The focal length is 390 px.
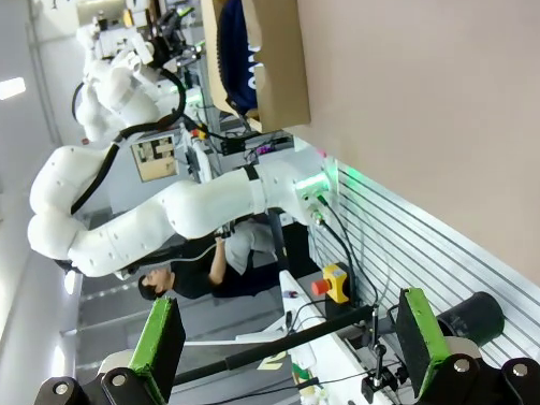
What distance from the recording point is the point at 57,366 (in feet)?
9.648

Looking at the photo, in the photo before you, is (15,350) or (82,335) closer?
(15,350)

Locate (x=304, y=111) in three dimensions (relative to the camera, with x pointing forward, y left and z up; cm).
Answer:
(61.4, -5.5, 14.6)

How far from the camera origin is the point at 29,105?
157.53 inches

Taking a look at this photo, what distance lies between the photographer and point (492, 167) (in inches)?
11.75

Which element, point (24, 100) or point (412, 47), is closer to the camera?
point (412, 47)

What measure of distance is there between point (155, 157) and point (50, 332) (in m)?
1.964

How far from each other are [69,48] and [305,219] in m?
5.242

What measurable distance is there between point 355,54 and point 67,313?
164.06 inches

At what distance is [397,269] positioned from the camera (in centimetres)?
75.6

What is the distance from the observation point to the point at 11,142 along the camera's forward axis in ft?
10.657

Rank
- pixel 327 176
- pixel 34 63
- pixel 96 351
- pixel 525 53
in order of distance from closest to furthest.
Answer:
1. pixel 525 53
2. pixel 327 176
3. pixel 96 351
4. pixel 34 63

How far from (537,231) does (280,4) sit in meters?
0.460

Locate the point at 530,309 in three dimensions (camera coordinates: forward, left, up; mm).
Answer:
(428, -350, -143)

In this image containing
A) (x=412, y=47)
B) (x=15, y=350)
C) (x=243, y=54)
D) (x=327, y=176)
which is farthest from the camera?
(x=15, y=350)

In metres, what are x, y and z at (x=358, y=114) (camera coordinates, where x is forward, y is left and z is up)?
(0.486, -0.114, 0.113)

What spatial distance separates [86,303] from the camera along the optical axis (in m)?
4.173

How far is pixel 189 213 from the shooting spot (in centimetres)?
82.8

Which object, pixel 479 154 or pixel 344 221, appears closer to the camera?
pixel 479 154

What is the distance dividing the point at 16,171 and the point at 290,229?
2.775 meters

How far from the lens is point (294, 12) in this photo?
0.542 meters

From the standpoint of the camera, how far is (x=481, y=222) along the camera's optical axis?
327mm

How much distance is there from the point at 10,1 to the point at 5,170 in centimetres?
243.3
